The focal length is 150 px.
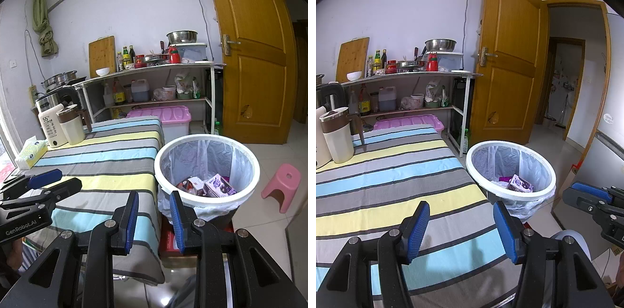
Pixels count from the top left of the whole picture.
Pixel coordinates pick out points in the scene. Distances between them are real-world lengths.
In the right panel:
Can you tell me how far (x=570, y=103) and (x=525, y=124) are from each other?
100.79 inches

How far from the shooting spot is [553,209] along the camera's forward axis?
829 millimetres

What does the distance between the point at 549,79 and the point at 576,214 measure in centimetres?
276.8

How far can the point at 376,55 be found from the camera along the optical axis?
86.4 cm

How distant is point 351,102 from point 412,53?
700 mm

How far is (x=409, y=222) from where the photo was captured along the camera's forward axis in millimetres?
80

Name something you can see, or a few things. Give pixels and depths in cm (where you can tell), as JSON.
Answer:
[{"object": "striped table", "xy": [374, 180], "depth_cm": 25.2}, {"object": "white trash bin", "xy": [511, 144], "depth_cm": 46.2}, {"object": "beige jug", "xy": [337, 135]}]

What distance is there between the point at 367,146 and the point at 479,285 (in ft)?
1.454

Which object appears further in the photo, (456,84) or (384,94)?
(456,84)

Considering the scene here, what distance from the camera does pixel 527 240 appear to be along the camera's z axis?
2.63 inches

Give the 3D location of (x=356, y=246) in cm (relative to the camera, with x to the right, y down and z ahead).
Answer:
(-6.1, 4.8, 4.8)

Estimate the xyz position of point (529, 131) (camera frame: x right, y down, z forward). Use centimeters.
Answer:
(72.5, -27.9, 167.4)

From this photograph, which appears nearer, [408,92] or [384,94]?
[384,94]

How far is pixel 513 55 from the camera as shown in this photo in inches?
42.85

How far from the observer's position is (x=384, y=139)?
40.6cm

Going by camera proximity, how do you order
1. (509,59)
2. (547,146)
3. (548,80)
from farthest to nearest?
(548,80), (547,146), (509,59)

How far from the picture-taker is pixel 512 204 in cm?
27.7

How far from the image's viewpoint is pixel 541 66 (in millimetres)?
1247
